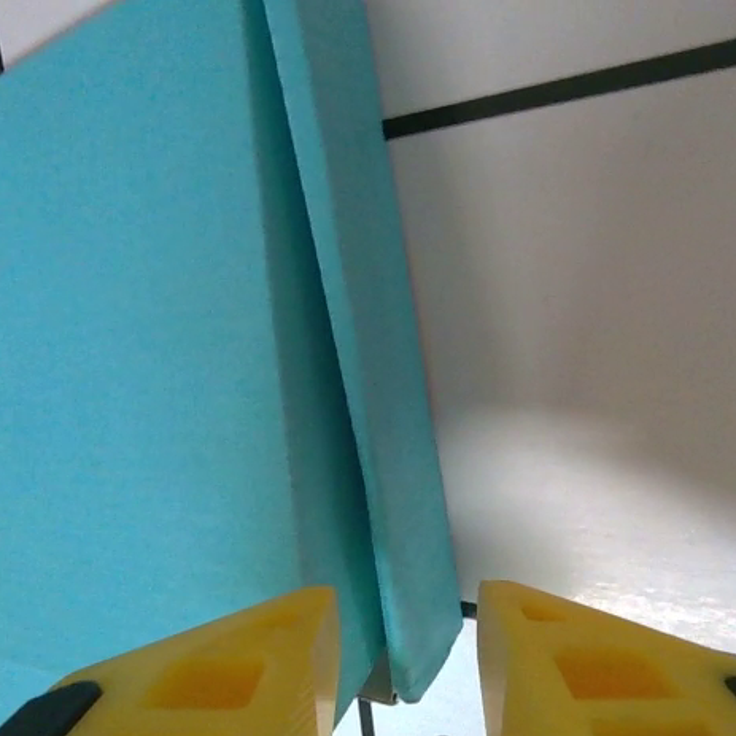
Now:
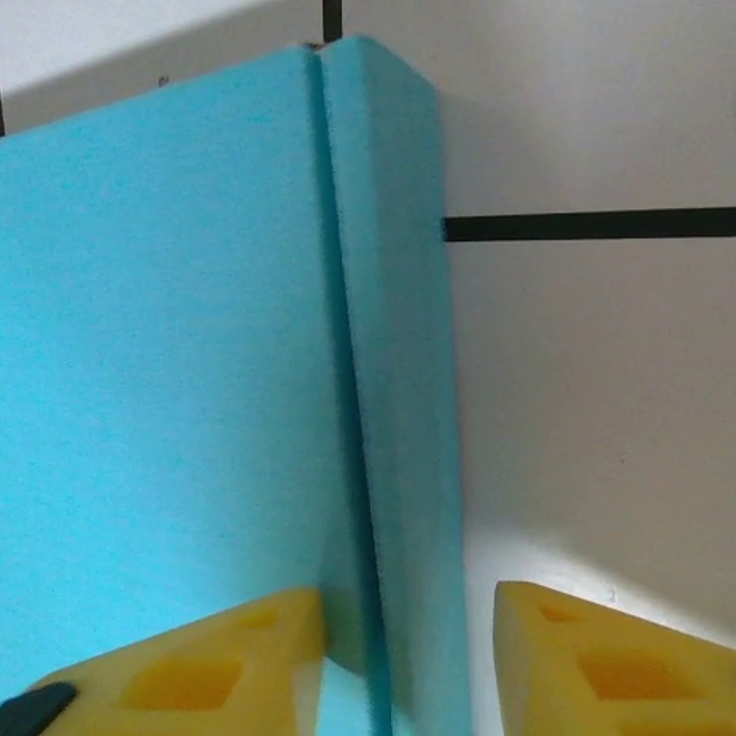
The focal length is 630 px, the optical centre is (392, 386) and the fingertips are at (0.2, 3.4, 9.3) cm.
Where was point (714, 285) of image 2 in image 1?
[600, 138]
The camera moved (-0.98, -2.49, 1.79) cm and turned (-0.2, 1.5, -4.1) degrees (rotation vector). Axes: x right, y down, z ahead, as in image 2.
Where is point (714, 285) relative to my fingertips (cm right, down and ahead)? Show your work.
Same point in image 1: (600, 138)
Lens distortion: small
Without the rotation = (600, 138) rotated by (0.2, -1.5, 4.1) degrees = (599, 152)
Shift in y = 152 - 285 = -133 px
Pixels from centre = 152 - 386 = -234 px
Depth = (focal length · move down - pixels from centre · move ahead) / shift = (630 · (-2.49) - (-234) · 1.79) / (-133) = (-1568.7 - (-418.86)) / (-133) = -1149.84 / (-133) = 8.6 cm
Right of the camera = (x - centre x) · depth / focal length = (714 - 392) · 8.6 / 630 = 4.4 cm
Down from the camera = (y - centre y) · depth / focal length = (285 - 386) · 8.6 / 630 = -1.4 cm
Offset = (right, down, depth) - fingertips = (4.4, -1.4, 8.6) - (0.2, 3.4, 9.3) = (4.2, -4.8, -0.7) cm
Between the fingers? no
